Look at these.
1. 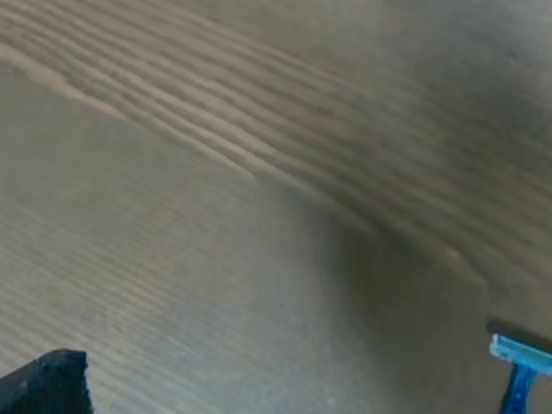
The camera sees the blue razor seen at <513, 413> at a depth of 310 mm.
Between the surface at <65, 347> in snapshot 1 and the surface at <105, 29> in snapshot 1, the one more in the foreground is the surface at <65, 347> in snapshot 1.
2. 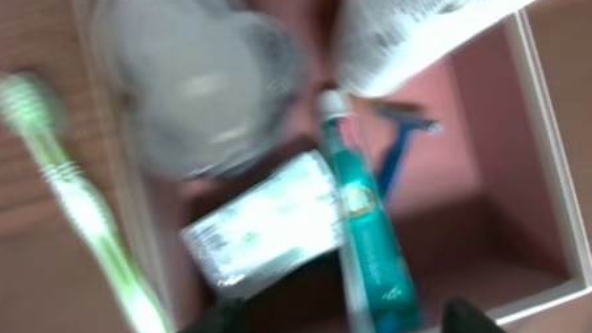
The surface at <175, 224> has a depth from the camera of 239 mm.
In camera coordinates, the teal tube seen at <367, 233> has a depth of 223 mm.
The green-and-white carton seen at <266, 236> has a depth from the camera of 248 mm.
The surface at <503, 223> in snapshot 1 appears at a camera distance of 347 mm.
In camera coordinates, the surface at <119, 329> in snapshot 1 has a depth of 342 mm.
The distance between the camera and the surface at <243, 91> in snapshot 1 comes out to 382 mm.
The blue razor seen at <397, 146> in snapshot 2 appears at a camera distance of 277 mm.
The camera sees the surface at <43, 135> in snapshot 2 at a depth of 273 mm.
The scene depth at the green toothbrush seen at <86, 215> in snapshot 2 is 268 mm.
